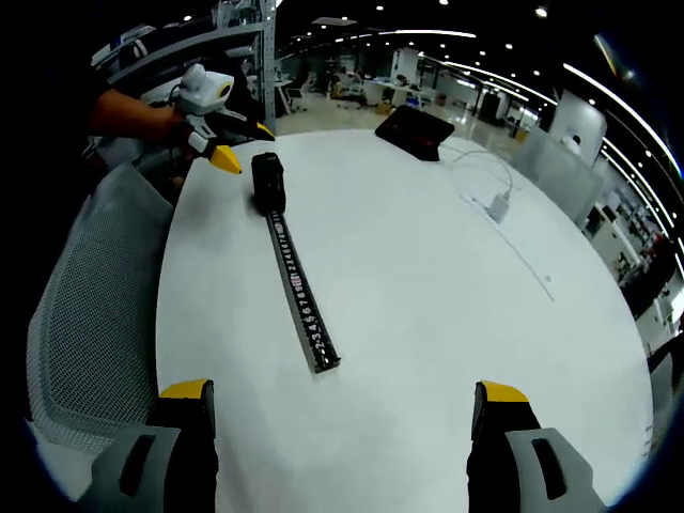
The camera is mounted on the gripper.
1. does the surface at [255, 426] exceed 30cm in distance from the camera
No.
2. Determine whether the surface at [522, 343] or the surface at [410, 408] is closer to the camera.
The surface at [410, 408].
3. For this image, determine the depth of the surface at [208, 335]. Report lengths in centimeters.
About 20.8cm.
